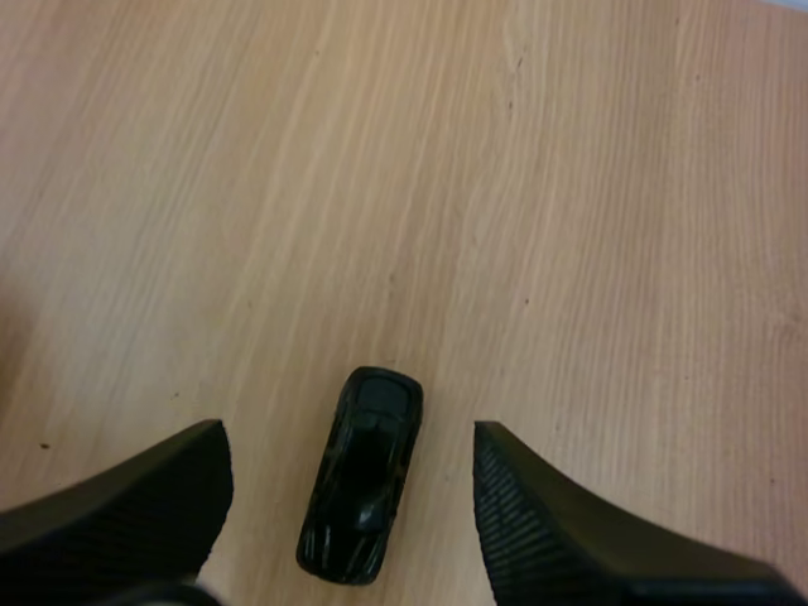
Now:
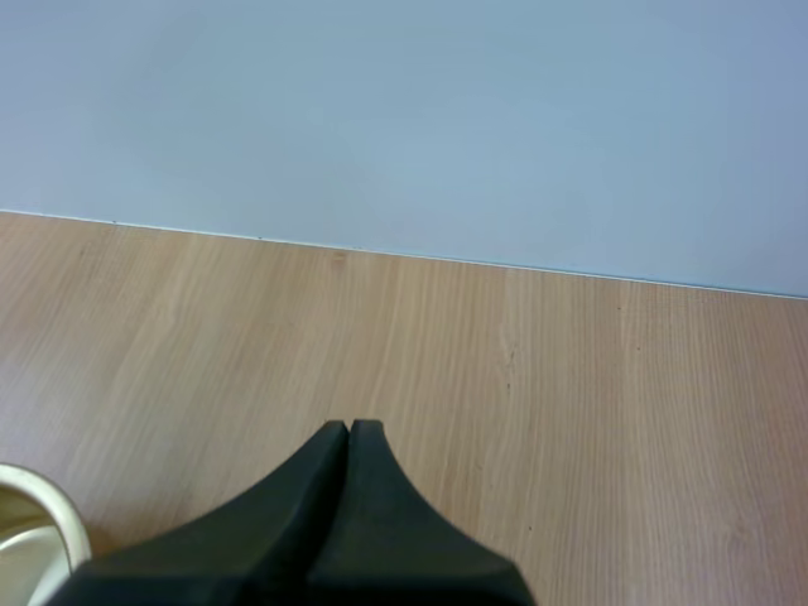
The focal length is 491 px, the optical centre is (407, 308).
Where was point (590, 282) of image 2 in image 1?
out of view
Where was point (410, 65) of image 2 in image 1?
out of view
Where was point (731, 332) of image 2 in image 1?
out of view
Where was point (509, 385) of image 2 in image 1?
[511, 105]
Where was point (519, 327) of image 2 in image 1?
[532, 25]
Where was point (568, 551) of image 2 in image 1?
[577, 333]
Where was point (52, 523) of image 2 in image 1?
out of view
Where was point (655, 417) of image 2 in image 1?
[709, 170]
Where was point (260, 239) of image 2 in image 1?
out of view
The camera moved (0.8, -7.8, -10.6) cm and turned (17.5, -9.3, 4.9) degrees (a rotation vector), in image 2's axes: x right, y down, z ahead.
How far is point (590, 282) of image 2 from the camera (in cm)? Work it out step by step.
Match in image 1: out of view, so can't triangulate
Depth by eye ≈ 36.0 cm
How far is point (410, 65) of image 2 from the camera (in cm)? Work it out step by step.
Match in image 1: out of view, so can't triangulate
Depth by eye ≈ 24.0 cm
